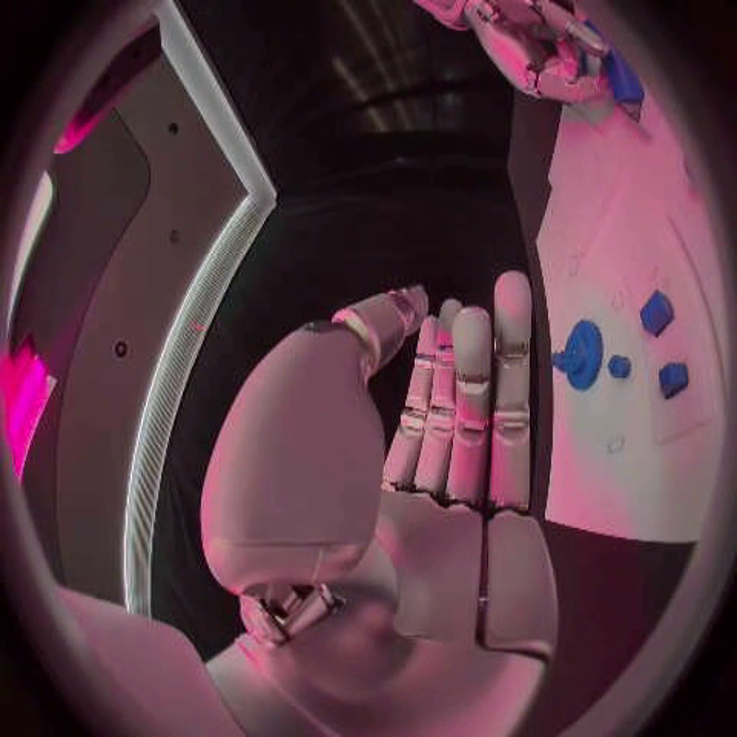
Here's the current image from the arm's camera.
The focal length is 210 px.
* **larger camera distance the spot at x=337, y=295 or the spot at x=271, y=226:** spot at x=271, y=226
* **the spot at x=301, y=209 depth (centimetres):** 116.8
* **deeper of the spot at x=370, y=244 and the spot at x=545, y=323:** spot at x=370, y=244
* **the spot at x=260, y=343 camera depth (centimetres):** 89.5
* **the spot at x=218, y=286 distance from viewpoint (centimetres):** 117.1
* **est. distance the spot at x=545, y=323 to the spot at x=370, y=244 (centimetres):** 73.7
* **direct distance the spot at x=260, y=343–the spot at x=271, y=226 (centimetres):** 84.0
